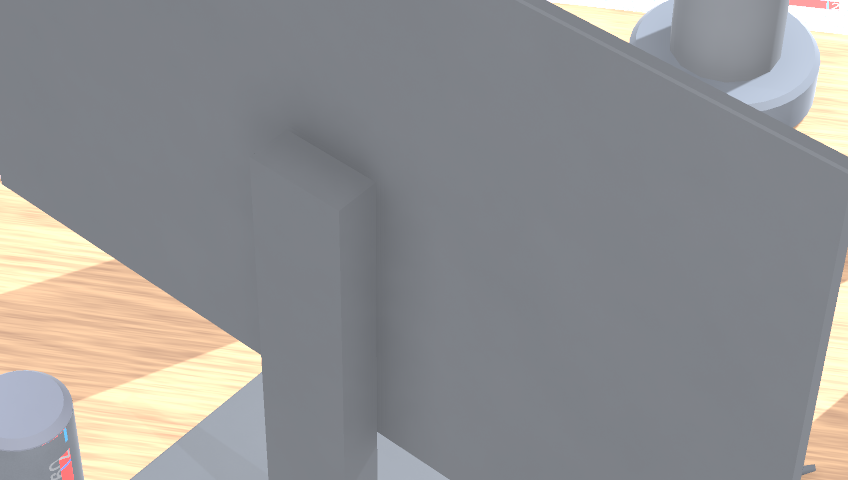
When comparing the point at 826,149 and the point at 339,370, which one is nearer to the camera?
the point at 826,149

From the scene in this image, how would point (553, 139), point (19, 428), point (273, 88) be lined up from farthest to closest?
1. point (19, 428)
2. point (273, 88)
3. point (553, 139)

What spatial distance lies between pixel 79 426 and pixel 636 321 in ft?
1.458

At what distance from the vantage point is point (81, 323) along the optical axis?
4.351 ft

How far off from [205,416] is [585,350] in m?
0.365

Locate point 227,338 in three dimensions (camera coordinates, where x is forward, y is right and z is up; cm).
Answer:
(131.9, -11.7, -5.8)

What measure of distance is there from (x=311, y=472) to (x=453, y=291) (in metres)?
0.175

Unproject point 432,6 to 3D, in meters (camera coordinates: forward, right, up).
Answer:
(0.912, 0.003, 0.096)

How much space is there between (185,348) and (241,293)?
0.178m

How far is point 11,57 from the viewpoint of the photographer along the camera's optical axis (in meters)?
1.171

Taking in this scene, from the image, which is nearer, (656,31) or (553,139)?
(553,139)

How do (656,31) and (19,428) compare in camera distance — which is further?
(656,31)

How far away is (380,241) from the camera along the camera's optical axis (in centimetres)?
103.3

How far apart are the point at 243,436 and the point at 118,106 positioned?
0.225m

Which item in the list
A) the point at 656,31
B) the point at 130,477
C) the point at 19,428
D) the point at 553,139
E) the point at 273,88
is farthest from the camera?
the point at 656,31

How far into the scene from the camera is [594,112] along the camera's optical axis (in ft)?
2.889

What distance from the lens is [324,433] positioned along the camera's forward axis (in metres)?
1.111

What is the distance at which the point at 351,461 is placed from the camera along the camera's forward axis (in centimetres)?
112.0

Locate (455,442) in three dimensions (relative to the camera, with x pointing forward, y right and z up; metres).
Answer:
(1.085, 0.015, -0.099)

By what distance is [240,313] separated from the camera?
1157 mm

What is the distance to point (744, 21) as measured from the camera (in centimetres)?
140.4

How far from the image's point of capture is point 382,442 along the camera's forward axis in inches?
49.19

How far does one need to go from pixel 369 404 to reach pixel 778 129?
1.142ft
